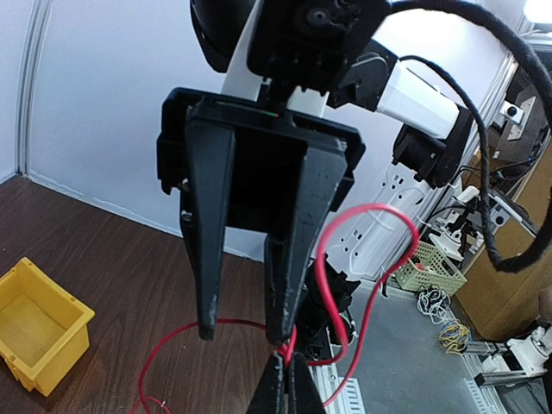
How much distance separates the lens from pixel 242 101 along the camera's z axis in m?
0.13

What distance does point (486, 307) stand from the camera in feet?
7.48

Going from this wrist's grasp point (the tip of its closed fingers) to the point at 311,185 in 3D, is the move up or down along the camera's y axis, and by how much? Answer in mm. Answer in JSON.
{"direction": "up", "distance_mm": 65}

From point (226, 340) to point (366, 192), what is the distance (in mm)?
443

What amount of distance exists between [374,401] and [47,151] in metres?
0.89

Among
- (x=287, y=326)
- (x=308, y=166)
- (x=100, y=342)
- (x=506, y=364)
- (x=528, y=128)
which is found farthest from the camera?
(x=506, y=364)

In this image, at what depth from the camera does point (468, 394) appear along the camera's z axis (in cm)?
48.9

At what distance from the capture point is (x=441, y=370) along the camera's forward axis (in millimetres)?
538

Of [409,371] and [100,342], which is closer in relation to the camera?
[100,342]

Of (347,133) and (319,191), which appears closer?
(319,191)

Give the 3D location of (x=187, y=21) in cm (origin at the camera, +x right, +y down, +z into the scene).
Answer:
(-18.5, -37.4, 45.2)

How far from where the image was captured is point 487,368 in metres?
0.58

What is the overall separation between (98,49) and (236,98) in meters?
0.57

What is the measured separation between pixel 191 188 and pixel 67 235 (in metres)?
0.52

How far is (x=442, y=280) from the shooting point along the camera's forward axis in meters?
0.81

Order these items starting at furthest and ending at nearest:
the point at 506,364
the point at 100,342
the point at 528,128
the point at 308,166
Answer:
the point at 506,364
the point at 528,128
the point at 100,342
the point at 308,166

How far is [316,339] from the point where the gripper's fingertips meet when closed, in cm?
43.7

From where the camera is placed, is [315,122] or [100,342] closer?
[315,122]

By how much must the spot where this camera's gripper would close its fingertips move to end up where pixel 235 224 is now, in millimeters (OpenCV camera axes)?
(-27, -48, 61)

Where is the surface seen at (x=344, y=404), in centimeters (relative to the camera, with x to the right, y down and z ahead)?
(9.9, 30.5, 39.6)

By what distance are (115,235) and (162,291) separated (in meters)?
0.17

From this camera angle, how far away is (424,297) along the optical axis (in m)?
0.74

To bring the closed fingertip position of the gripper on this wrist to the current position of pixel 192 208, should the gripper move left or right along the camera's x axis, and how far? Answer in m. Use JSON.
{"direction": "left", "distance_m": 0.033}

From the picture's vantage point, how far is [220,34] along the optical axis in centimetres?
15.0

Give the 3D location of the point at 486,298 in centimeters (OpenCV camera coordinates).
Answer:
(201.6, 82.7, 233.3)

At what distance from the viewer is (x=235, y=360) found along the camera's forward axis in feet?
1.32
